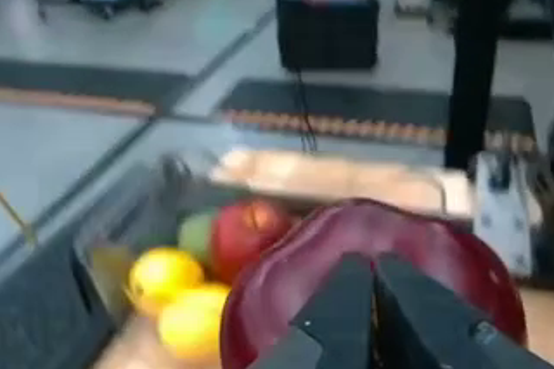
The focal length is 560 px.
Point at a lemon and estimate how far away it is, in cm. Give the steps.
Position in the image: (167, 272)
Opposite edges: (129, 298), (192, 254)
Size in the image = sqrt((192 - 129)^2 + (298 - 254)^2) = 77 px
True size: about 5.9 cm
Distance = focal length * true size / size in the image = 560 * 5.9 / 77 = 42.9 cm
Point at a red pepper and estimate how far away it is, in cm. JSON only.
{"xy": [355, 226], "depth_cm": 12.1}
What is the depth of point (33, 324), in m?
0.837
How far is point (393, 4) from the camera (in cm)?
369.7
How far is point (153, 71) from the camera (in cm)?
305.9
